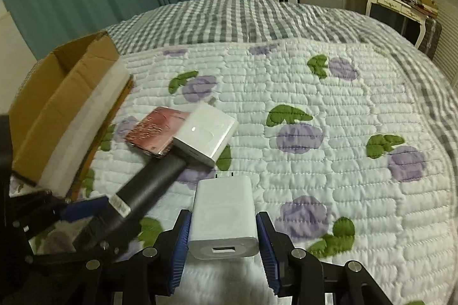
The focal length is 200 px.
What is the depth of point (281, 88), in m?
0.21
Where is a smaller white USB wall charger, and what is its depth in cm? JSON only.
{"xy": [223, 230], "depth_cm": 9.9}
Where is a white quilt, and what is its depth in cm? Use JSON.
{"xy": [309, 104], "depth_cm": 19.5}
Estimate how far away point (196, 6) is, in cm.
34.1
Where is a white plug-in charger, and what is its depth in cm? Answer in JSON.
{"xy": [207, 130], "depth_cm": 17.9}
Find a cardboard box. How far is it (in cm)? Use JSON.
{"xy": [61, 106], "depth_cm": 15.0}
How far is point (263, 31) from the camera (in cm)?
26.2
